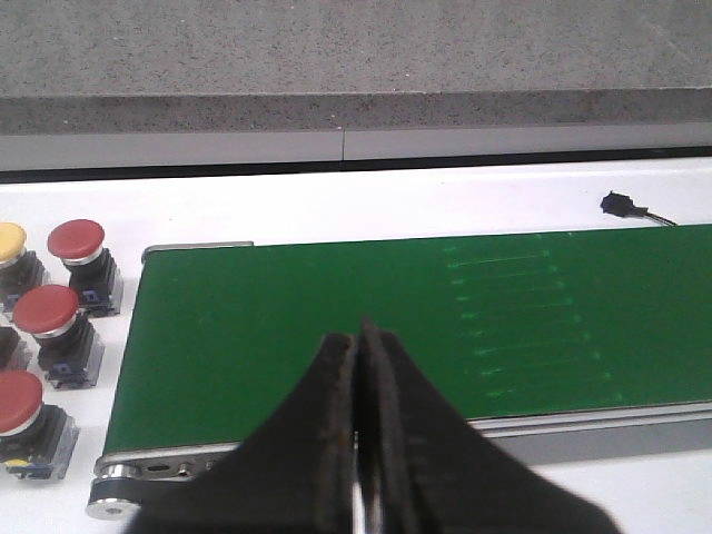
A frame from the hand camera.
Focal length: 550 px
Suppose a camera move to centre the yellow button at (x=13, y=236) is too large. Which side of centre will the yellow button at (x=13, y=236) end up on, left or right?
1) right
2) left
1

To put the yellow button at (x=13, y=236) at the image centre by turning the camera, should the camera turn right or left?
1) right
2) left
2

Compared with the spot now at the image centre, does the red button at (x=75, y=239) slip out of the picture later or earlier when the camera turns right?
1) earlier
2) later
1

